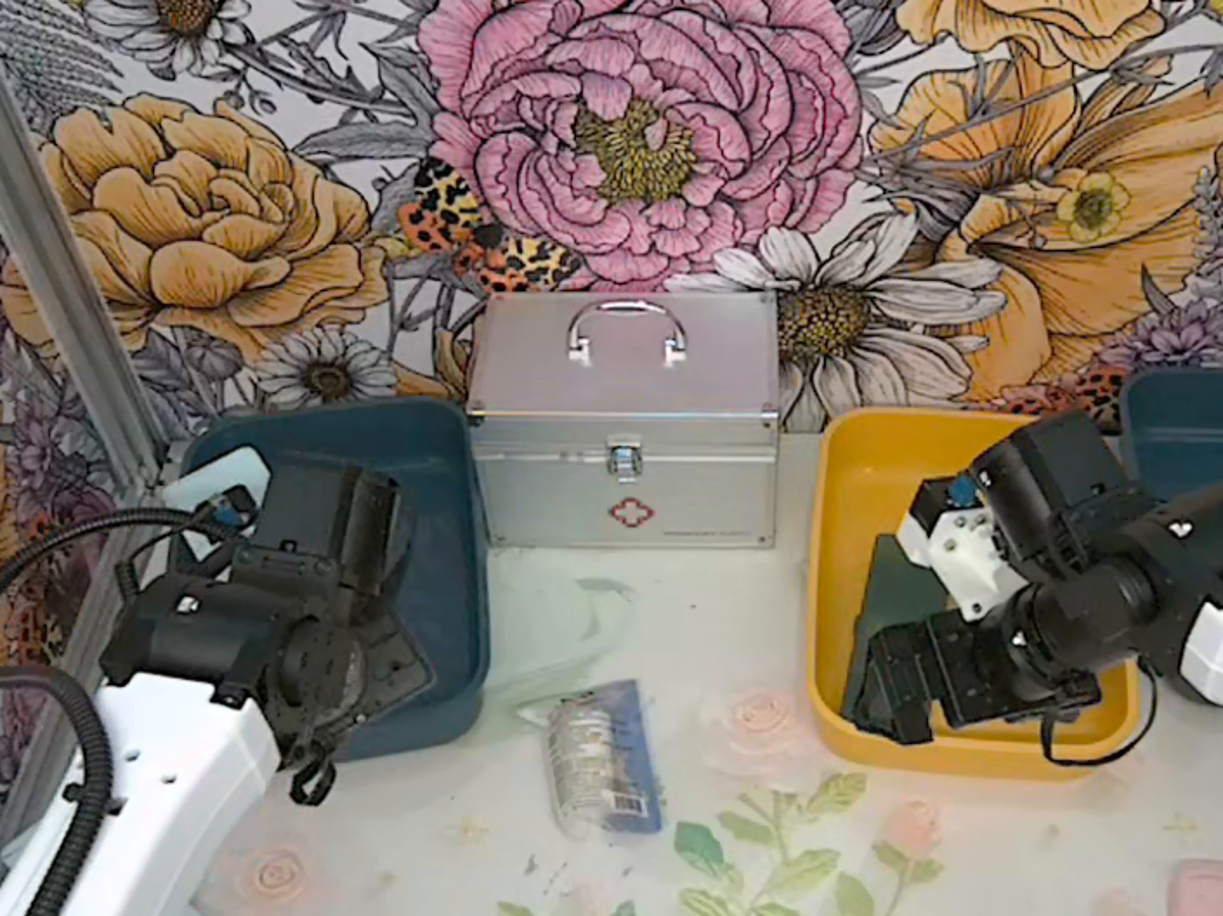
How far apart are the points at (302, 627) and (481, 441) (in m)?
0.529
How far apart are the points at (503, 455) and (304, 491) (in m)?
0.477
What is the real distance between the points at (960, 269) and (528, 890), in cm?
62.0
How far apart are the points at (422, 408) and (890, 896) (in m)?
0.632
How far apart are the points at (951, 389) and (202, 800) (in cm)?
88.4
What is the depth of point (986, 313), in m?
1.169
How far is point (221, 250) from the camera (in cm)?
111.2
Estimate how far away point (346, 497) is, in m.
0.615
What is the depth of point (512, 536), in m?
1.164
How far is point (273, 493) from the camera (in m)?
0.611
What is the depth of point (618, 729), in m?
1.023
